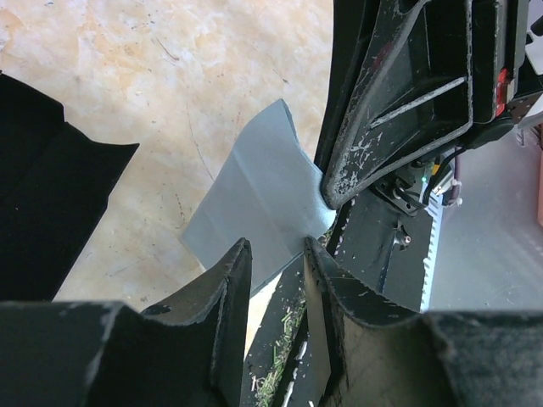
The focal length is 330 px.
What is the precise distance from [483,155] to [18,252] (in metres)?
0.599

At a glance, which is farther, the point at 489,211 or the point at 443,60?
the point at 489,211

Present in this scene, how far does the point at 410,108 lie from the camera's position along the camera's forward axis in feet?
0.446

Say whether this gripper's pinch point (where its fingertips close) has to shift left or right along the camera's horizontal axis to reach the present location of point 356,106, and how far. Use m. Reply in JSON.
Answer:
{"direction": "right", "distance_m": 0.030}

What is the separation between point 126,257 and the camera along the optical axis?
22.5 centimetres

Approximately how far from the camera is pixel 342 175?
0.131m

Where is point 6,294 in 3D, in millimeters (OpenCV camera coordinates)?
(-146, 49, 177)

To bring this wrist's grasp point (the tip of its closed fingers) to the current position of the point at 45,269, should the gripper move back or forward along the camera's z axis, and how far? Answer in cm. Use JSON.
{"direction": "forward", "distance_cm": 2.7}

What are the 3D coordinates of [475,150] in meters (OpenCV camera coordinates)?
(0.316, -0.085, 0.520)

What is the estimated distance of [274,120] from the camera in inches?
5.62

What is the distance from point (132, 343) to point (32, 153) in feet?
0.742

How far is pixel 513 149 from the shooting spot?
0.595m

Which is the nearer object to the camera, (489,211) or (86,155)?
(86,155)

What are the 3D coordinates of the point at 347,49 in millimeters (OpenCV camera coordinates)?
(29, -63, 135)

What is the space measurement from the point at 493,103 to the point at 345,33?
2.78 inches

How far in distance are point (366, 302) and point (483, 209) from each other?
1.584 feet

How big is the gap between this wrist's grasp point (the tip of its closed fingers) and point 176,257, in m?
0.120

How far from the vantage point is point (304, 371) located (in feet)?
0.869

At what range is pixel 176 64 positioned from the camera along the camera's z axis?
29.7 centimetres

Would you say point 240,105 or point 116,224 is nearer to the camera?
point 116,224

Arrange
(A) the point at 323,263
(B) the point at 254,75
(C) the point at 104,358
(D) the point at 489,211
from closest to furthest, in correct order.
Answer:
(C) the point at 104,358
(A) the point at 323,263
(B) the point at 254,75
(D) the point at 489,211

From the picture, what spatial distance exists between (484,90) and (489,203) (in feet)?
1.370

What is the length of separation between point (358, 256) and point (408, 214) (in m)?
0.095

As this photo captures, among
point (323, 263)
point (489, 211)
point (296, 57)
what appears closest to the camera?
point (323, 263)

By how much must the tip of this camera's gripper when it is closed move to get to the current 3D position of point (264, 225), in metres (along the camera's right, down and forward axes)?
(-0.006, -0.009, 0.008)

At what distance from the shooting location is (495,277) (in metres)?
0.431

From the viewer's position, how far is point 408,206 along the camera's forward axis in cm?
38.2
